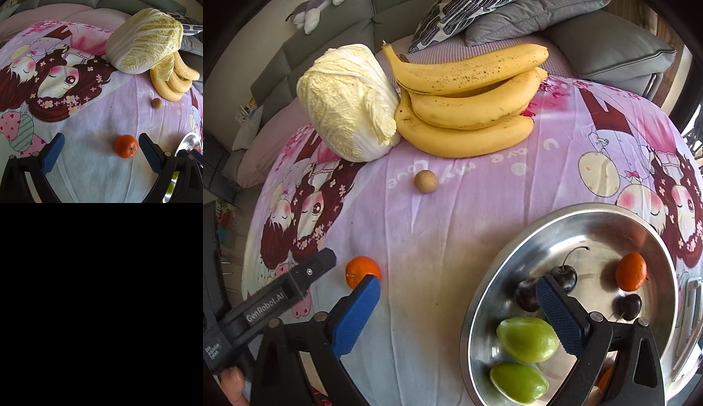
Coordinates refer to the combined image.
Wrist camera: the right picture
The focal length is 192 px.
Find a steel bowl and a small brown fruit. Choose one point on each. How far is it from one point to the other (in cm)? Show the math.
Steel bowl: at (484, 297), depth ≈ 13.8 cm
Small brown fruit: at (425, 181), depth ≈ 19.7 cm
Gap in the image plane ≈ 11.3 cm
Depth gap = 19.7 − 13.8 = 5.9 cm
Distance = √(gap in the image plane² + depth gap²) = √(11.3² + 5.9²) = 12.7 cm
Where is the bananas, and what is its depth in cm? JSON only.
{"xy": [469, 103], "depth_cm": 17.2}
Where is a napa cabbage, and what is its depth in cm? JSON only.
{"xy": [347, 100], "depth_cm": 13.2}
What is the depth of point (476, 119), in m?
0.178
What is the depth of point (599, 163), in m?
0.175
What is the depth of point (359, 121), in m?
0.160
